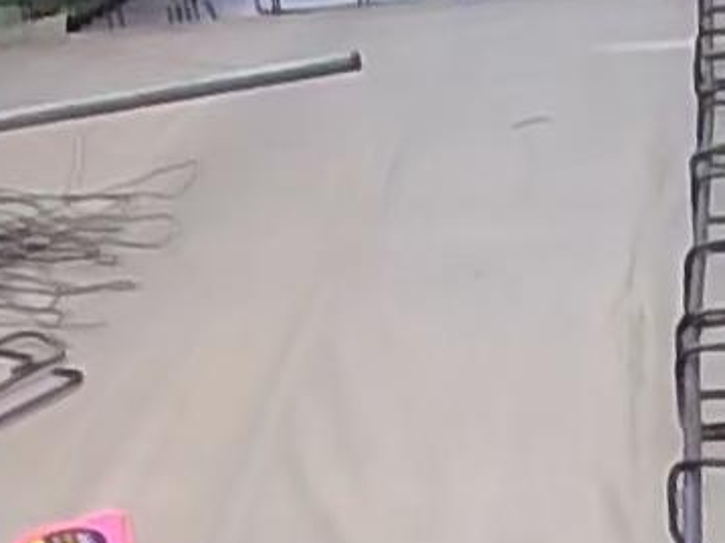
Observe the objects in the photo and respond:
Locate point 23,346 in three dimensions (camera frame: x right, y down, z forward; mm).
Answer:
(-359, 79, 1494)

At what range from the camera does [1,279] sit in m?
1.767

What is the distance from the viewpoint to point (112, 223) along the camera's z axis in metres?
1.859

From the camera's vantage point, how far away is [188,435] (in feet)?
4.073

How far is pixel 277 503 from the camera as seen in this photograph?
3.750 ft

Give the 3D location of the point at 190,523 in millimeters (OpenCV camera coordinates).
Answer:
(-141, 207, 1152)

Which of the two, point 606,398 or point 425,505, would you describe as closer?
point 425,505

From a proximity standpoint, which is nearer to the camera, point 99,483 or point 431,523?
point 431,523

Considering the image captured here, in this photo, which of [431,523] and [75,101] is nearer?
[431,523]

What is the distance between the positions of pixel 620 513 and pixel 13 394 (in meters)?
0.682

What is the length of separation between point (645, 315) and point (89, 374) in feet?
1.805

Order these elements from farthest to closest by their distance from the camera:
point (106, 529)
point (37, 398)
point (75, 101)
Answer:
point (75, 101), point (37, 398), point (106, 529)

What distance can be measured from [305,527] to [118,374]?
0.362 m

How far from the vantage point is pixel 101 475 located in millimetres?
1211

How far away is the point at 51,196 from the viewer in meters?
1.956

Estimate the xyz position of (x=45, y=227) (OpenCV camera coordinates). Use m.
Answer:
(-0.416, -0.058, 1.853)

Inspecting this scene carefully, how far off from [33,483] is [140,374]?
0.193 metres

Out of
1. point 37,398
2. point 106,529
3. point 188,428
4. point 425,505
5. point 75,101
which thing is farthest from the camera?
point 75,101

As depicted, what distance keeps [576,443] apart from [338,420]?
24.1cm

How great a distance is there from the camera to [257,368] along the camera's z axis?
1.317 meters

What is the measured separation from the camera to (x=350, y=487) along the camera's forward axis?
114.0cm

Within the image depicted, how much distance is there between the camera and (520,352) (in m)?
1.278

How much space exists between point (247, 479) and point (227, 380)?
0.464 feet
